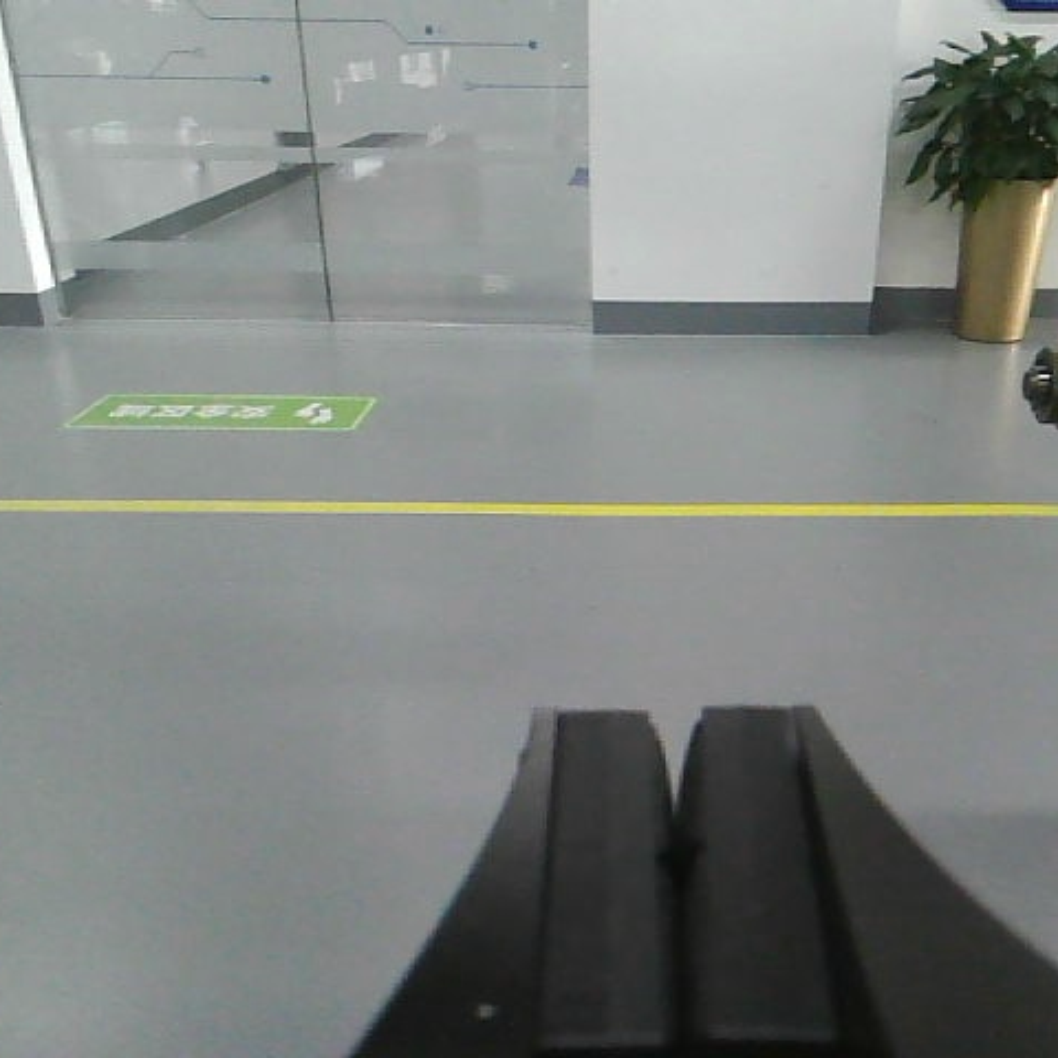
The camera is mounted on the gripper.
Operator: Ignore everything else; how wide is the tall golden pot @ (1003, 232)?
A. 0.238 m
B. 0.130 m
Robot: A
